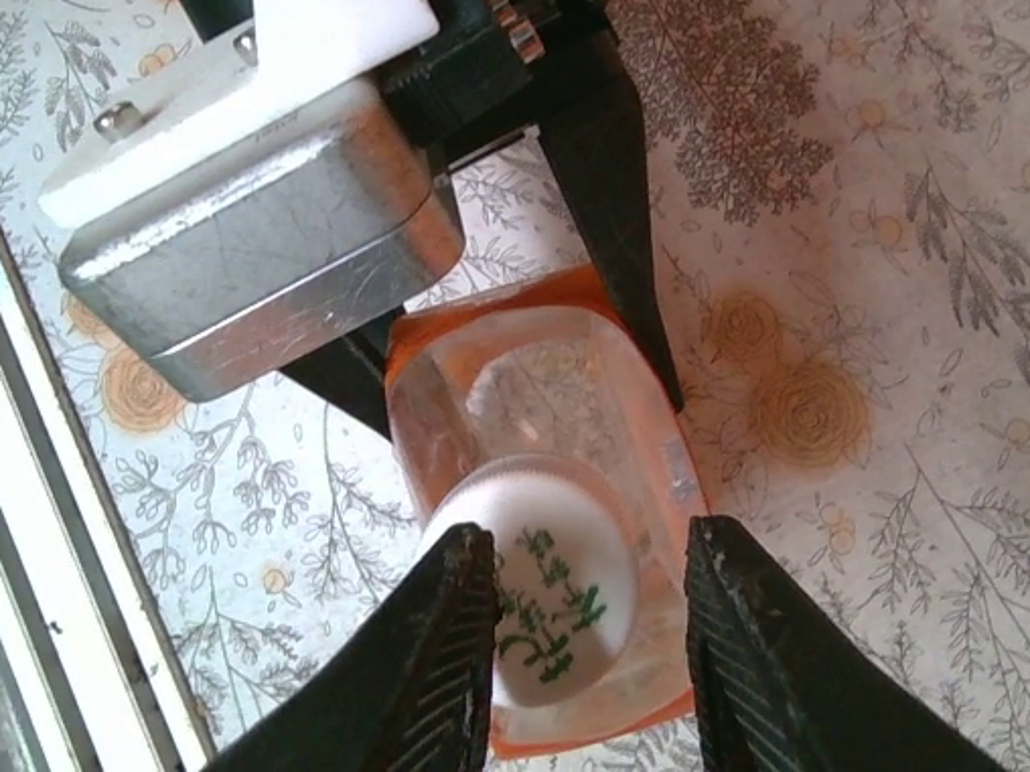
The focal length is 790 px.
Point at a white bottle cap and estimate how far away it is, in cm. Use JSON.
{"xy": [564, 558], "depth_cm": 9.9}
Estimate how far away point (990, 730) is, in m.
0.28
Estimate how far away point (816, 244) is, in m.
0.31
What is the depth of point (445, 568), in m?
0.08
